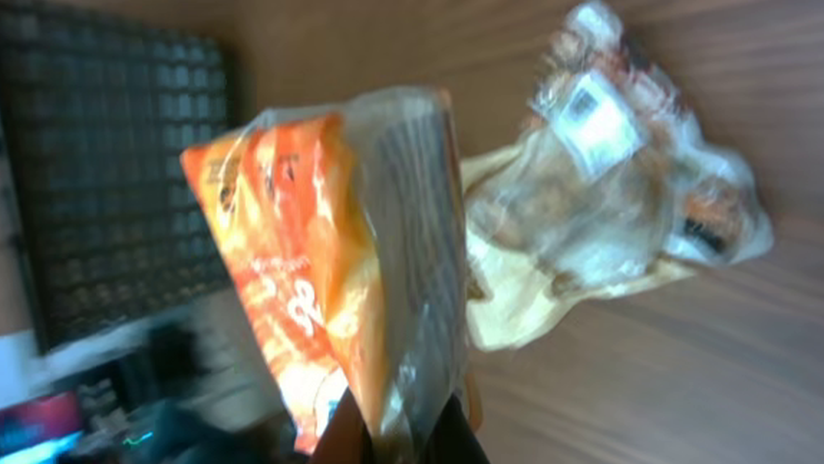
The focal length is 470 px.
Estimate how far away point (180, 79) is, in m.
0.558
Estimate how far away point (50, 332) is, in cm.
51.3
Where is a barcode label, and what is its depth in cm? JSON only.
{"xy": [595, 125], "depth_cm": 24.8}
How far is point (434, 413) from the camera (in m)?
0.077
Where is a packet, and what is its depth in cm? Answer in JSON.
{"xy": [613, 206], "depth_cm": 25.8}
